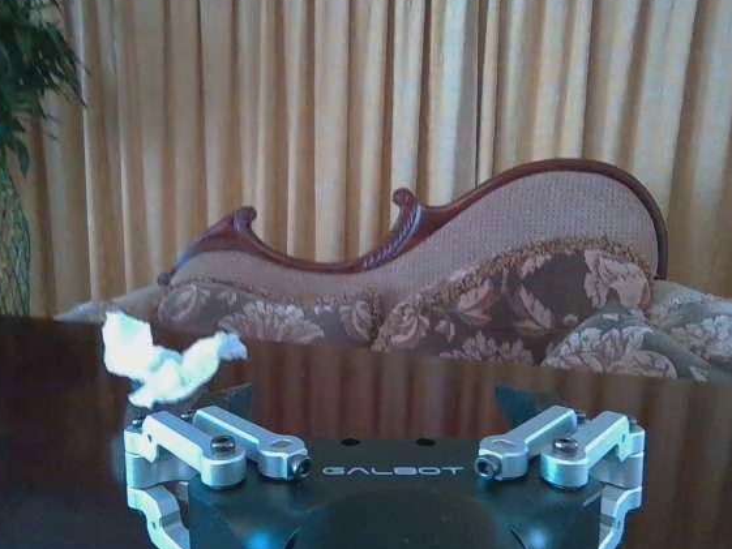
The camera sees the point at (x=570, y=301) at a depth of 1.35 metres.
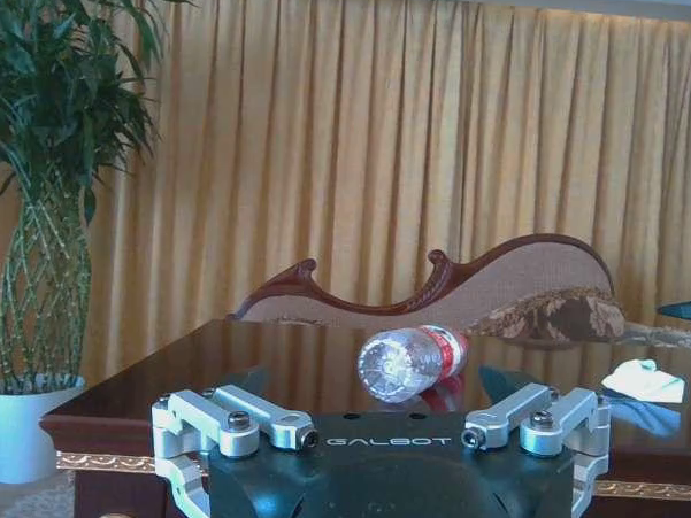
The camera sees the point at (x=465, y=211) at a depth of 2.54 metres.
